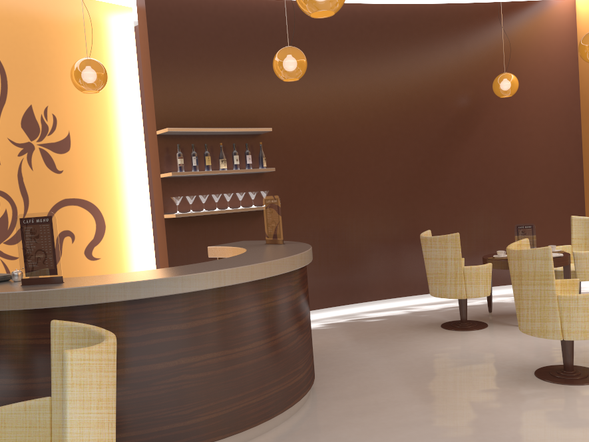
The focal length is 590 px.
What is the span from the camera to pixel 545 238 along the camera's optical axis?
7.93 metres

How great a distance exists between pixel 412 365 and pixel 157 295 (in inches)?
102

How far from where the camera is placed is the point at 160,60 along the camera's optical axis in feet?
20.2

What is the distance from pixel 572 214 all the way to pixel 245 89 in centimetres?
467

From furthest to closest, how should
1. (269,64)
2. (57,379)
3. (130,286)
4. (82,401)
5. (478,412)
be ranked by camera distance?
(269,64)
(478,412)
(130,286)
(57,379)
(82,401)

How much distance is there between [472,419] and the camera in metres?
3.74

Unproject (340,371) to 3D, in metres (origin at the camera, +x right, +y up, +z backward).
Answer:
(0.39, -1.27, -4.96)

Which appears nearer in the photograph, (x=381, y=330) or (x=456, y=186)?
(x=381, y=330)

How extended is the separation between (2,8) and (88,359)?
4.93 metres

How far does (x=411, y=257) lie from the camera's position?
760 cm

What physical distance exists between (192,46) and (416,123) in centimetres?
298

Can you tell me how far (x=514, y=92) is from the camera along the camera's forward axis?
7133mm

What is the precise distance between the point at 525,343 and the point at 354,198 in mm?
2767

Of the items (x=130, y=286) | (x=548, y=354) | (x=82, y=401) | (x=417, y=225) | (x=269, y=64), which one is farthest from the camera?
(x=417, y=225)

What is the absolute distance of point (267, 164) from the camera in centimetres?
687

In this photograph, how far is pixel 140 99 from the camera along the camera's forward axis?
22.5 ft

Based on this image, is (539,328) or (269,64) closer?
(539,328)

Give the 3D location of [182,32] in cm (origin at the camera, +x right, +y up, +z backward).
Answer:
(-120, 201, -631)

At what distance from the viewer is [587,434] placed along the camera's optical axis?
134 inches

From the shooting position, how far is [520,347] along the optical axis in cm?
525

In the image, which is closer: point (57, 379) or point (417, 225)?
point (57, 379)

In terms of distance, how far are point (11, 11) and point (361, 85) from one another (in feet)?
13.0

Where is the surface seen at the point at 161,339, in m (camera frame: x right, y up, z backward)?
(-0.75, -0.67, -3.30)
